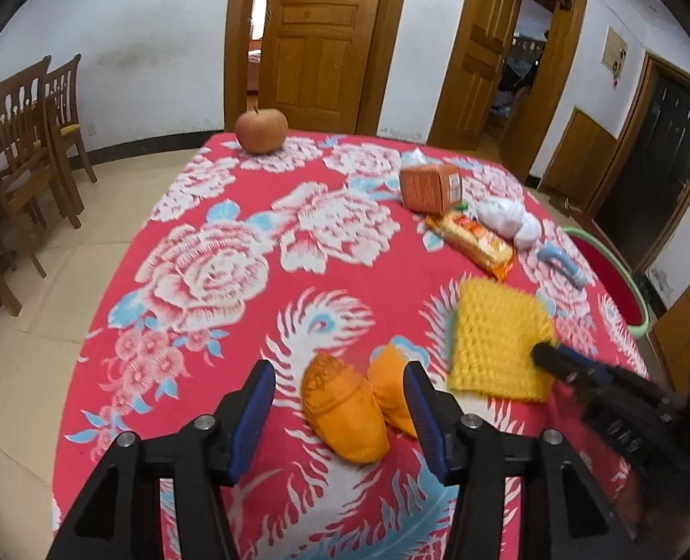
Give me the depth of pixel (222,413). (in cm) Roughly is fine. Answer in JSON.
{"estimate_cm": 8}
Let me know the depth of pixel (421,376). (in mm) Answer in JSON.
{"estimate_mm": 103}
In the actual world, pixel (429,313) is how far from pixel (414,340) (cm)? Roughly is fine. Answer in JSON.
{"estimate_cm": 3}
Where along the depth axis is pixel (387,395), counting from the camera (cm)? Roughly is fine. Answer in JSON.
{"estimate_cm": 14}
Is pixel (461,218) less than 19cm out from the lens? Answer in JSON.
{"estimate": false}
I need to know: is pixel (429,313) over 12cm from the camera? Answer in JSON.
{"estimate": true}
